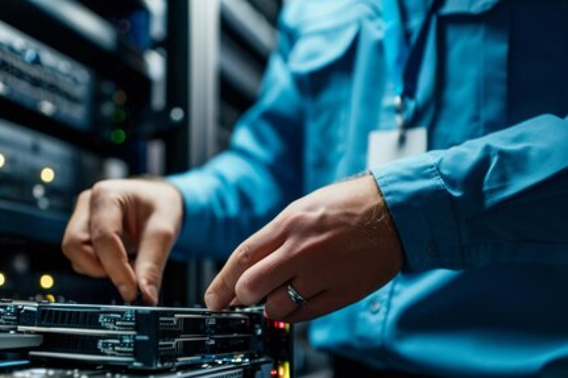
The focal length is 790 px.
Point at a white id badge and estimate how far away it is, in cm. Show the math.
Location: (394, 146)
Endpoints: (368, 153), (426, 136)
Apparent size = sqrt((426 - 368)^2 + (153 - 136)^2) = 60 px
Real size: about 6.9 cm
Distance from the camera = focal length * real size / apparent size = 790 * 6.9 / 60 = 90.8 cm
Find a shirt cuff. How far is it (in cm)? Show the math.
Location: (422, 212)
Endpoints: (402, 160), (442, 268)
Apparent size = sqrt((442 - 402)^2 + (268 - 160)^2) = 115 px
Real size: about 10.0 cm
Distance from the camera = focal length * real size / apparent size = 790 * 10.0 / 115 = 68.7 cm
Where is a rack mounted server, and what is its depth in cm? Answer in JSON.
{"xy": [119, 331], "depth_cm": 61.2}
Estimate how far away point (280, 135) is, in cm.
115.6
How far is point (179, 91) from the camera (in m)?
1.229
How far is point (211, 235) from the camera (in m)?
1.034
